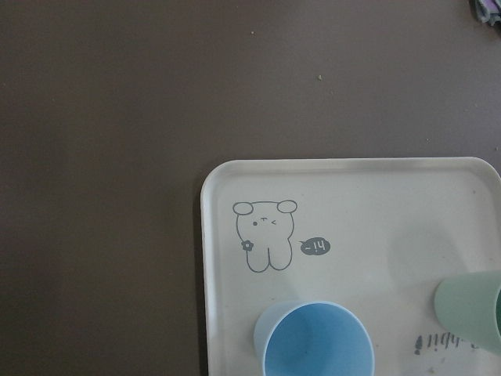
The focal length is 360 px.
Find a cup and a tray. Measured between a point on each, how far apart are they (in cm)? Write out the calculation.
Cup: pixel (466, 298), depth: about 30.5 cm
Tray: pixel (365, 235), depth: about 34.6 cm
Difference in the image plane: about 8.7 cm
Depth difference = 34.6 - 30.5 = 4.1 cm
Distance = sqrt(difference in the image plane^2 + depth difference^2) = sqrt(8.7^2 + 4.1^2) = 9.6 cm
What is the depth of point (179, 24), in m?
0.35
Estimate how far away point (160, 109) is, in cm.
33.2
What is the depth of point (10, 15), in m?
0.32
